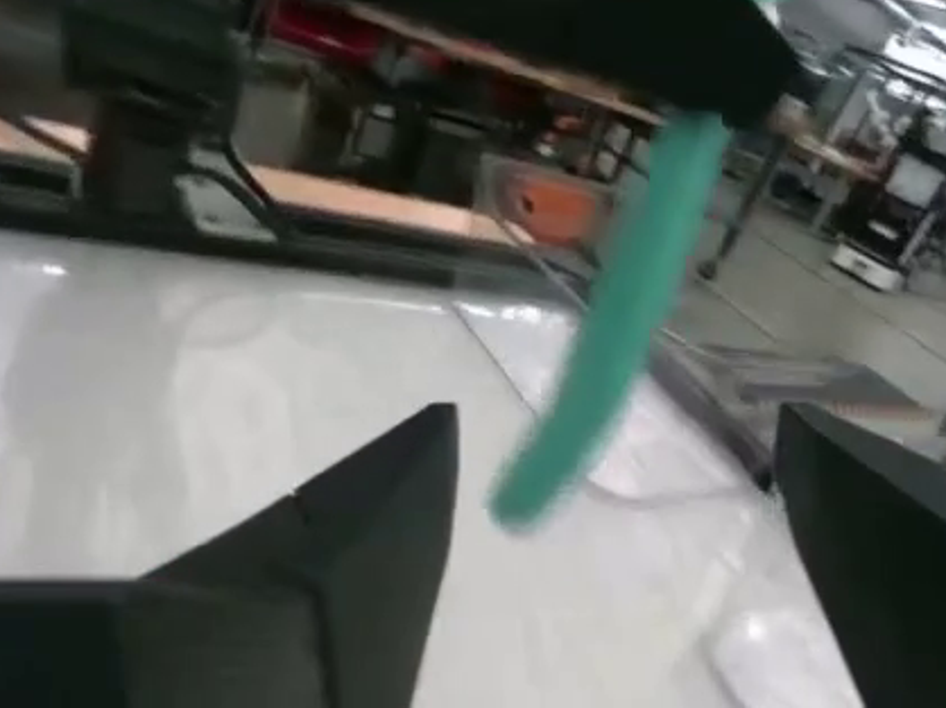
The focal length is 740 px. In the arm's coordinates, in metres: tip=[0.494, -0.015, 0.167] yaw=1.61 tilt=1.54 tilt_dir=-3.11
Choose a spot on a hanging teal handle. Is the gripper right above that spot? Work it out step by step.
Hanging teal handle: at (607, 324)
Where the gripper would land: below the picture
Error right in the picture: about -0.002 m
Error up in the picture: about 0.020 m
Picture right, in the arm's axes = (cos(yaw), sin(yaw)) = (cos(1.61), sin(1.61)) = (-0.039, 0.999)
Picture up, in the arm's axes = (-sin(yaw), cos(yaw)) = (-0.999, -0.039)
Move = error right * picture right + error up * picture up = -0.002 * (-0.039, 0.999) + 0.020 * (-0.999, -0.039) = (-0.020, -0.003) m
New position = tip + move = (0.494, -0.015) + (-0.020, -0.003) = (0.474, -0.018) m
Distance to move = sqrt((-0.020)^2 + (-0.003)^2) = 0.02022 m
Lined up (within 0.02 m)? 0.02022 >= 0.02, so no
